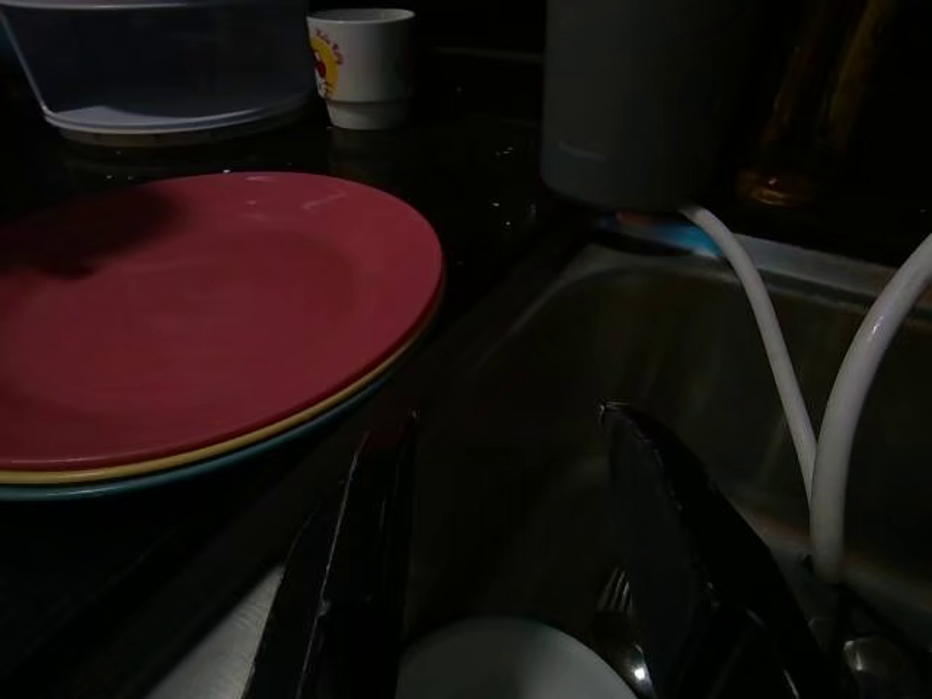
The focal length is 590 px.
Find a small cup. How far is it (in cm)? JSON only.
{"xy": [360, 47], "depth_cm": 43.8}
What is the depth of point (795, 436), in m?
0.30
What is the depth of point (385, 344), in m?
0.20
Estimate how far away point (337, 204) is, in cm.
31.1
